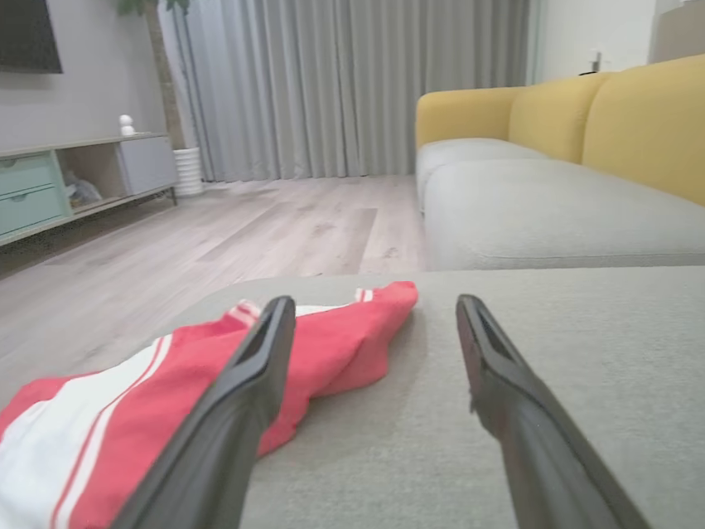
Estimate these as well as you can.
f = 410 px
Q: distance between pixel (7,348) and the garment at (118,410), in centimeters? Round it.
Close to 127cm.
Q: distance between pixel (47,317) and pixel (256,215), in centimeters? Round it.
Close to 130cm.
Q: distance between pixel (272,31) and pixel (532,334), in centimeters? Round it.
Close to 381cm.
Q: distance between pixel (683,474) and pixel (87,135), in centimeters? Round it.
Close to 313cm.
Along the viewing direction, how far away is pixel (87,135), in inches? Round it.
101in, roughly.
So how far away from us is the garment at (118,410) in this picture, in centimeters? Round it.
It's about 24cm away.
